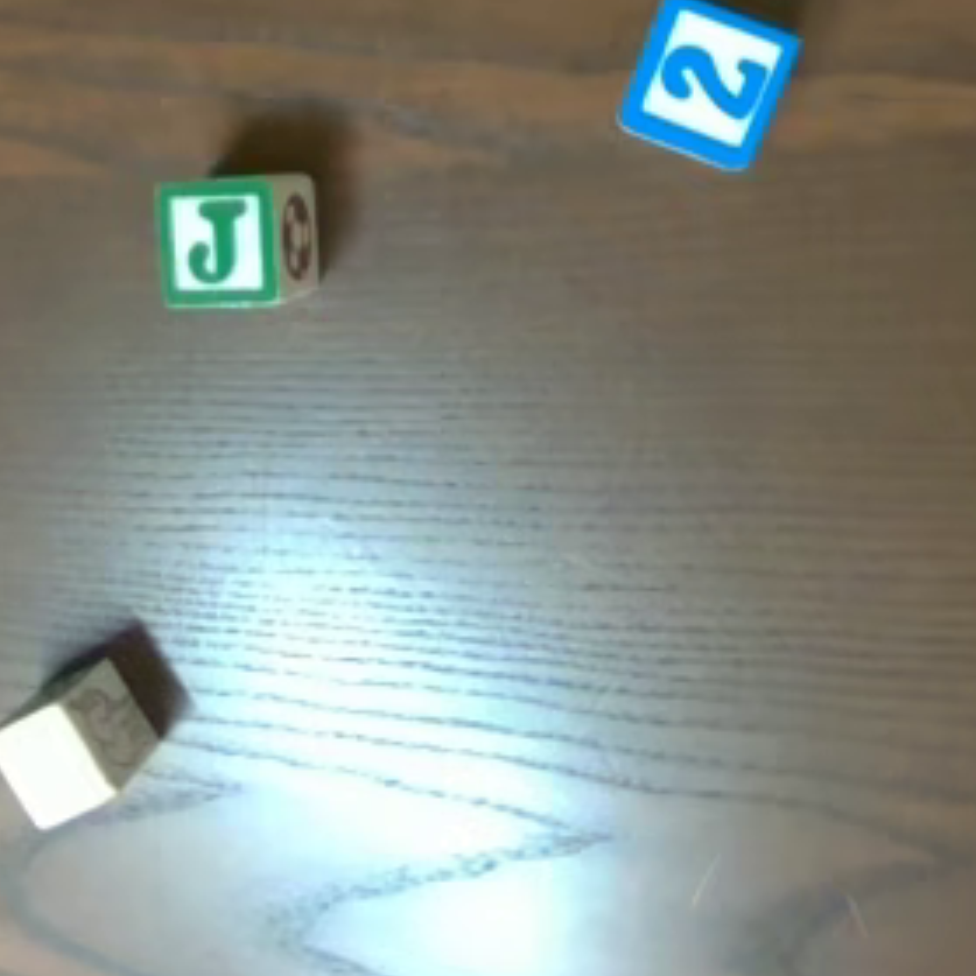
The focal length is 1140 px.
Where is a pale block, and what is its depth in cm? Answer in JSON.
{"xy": [71, 746], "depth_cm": 30.5}
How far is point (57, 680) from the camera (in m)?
0.338
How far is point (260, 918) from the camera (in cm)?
33.9
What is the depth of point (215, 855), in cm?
33.8
